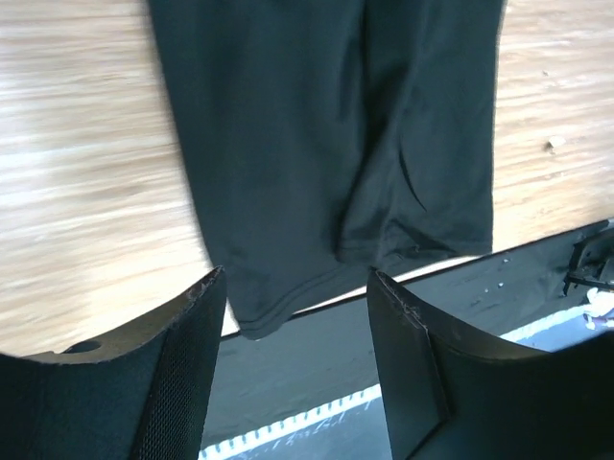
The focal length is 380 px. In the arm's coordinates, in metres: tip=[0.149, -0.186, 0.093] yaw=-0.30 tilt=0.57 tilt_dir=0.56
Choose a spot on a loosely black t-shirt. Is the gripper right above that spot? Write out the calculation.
Loosely black t-shirt: pixel (333, 120)
Spot straight below the gripper: (246, 205)
Gap right in the image ≈ 0.053 m
Gap up in the image ≈ 0.045 m
Image right, in the arm's axes = (cos(yaw), sin(yaw)) = (cos(-0.30), sin(-0.30)) = (0.955, -0.296)
Image up, in the arm's axes = (-sin(yaw), cos(yaw)) = (0.296, 0.955)
Move = gap right × image right + gap up × image up = 0.053 × (0.955, -0.296) + 0.045 × (0.296, 0.955) = (0.064, 0.027) m
Target = tip + move = (0.149, -0.186) + (0.064, 0.027) = (0.213, -0.159) m
Length of the move = √(0.064² + 0.027²) = 0.069 m
Lined up (within 0.02 m)? 0.069 ≥ 0.02, so no
